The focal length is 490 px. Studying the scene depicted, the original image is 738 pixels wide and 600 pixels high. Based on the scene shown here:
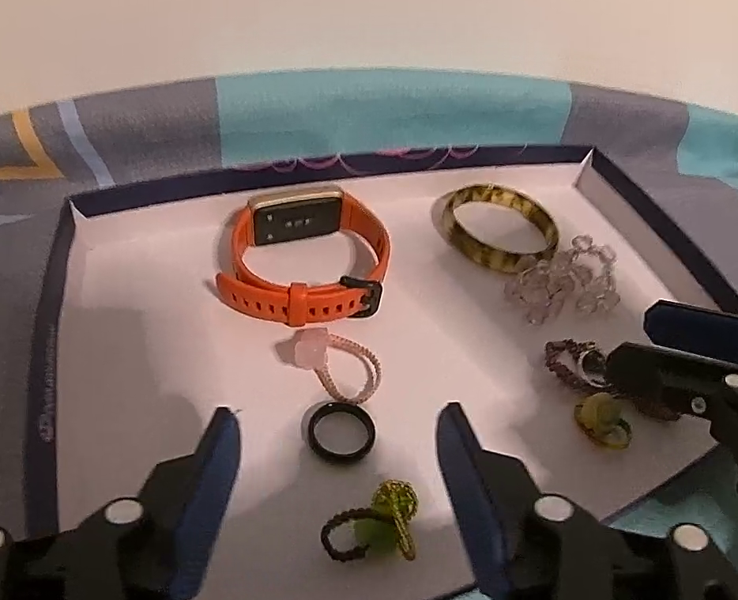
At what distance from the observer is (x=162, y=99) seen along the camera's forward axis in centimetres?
23.9

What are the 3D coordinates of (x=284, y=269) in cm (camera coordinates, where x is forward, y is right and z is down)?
(20.7, -3.6, -1.3)

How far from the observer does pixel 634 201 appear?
0.252 meters

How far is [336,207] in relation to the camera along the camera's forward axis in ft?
0.699

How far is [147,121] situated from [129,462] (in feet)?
0.623

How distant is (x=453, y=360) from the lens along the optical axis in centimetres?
18.5

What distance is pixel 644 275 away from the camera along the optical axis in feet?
0.788

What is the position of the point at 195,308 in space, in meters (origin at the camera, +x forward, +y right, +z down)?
(0.186, -0.069, 0.004)

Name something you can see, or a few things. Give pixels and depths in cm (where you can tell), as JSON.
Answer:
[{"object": "green bead ring", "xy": [382, 522]}, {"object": "pink flower ring", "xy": [334, 364]}, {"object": "orange watch", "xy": [306, 266], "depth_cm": 21.0}, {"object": "black ring", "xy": [342, 432]}]

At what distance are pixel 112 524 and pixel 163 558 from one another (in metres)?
0.011

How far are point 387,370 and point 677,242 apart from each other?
0.593ft

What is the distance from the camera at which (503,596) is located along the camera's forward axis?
2.58 inches

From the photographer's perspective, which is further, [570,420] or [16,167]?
[16,167]

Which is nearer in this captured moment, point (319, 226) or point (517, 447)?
point (517, 447)

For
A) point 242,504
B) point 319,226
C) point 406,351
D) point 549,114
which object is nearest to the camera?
point 242,504

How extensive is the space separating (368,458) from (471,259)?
11.3 cm

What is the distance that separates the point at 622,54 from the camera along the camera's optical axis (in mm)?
328

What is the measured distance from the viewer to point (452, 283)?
0.214 meters
